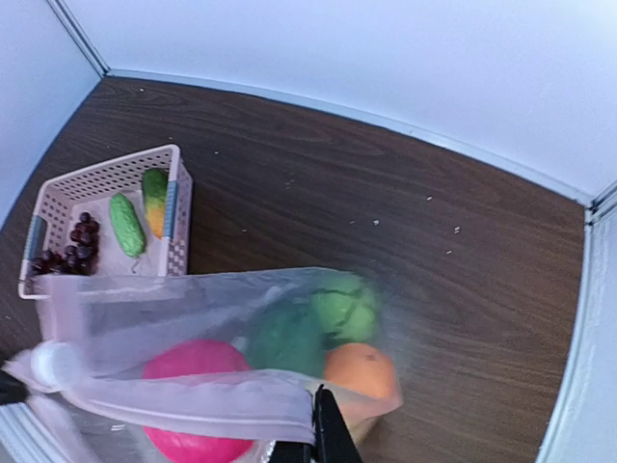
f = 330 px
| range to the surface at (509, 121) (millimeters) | 398 |
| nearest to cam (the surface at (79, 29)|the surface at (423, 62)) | surface at (423, 62) |
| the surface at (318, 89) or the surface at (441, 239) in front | surface at (441, 239) |
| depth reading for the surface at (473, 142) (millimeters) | 468 |
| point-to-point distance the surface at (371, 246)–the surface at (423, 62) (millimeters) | 261 |
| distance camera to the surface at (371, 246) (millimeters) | 422 |
